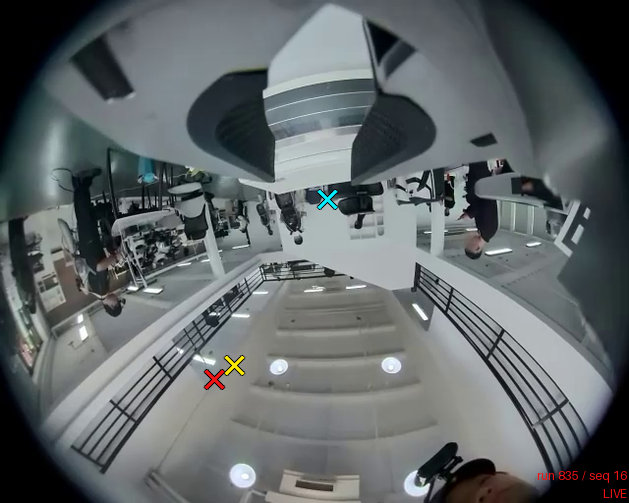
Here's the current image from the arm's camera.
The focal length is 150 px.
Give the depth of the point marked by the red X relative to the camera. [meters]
3.14
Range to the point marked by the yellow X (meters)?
3.88
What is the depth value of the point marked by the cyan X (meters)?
3.95
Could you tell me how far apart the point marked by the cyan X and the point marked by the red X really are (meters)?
6.28
